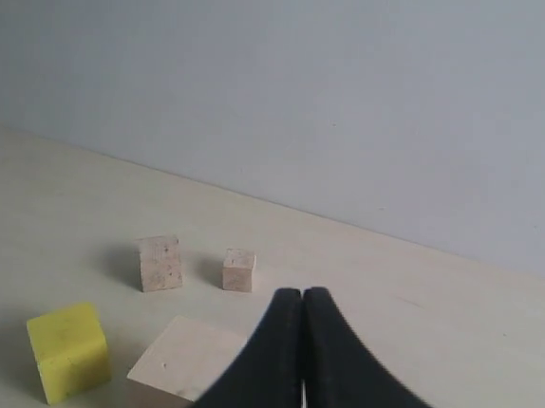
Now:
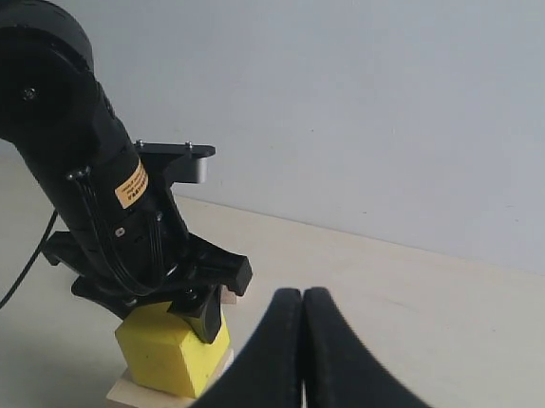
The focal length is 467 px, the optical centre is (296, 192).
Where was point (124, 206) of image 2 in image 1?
moved
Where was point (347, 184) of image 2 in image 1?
[359, 177]
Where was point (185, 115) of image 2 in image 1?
[201, 103]
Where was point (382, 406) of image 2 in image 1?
on the gripper
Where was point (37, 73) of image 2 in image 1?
moved
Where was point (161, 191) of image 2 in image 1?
moved
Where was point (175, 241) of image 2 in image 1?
moved
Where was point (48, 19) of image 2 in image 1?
moved
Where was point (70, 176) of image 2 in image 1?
moved
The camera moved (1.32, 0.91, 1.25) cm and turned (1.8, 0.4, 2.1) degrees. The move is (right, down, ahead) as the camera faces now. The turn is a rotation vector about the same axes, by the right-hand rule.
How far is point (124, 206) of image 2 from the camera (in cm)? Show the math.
Same point in image 1: it moved, so can't triangulate
Depth ≈ 29.1 cm
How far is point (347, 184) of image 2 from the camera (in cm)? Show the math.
Same point in image 1: (359, 177)
Lens distortion: small
Corrected for the turn = (359, 177) rotated by (-1.8, -0.4, -2.1) degrees = (355, 189)
Disparity in x = 355 − 347 = 8 px, too small to triangulate
Depth ≈ 73.4 cm
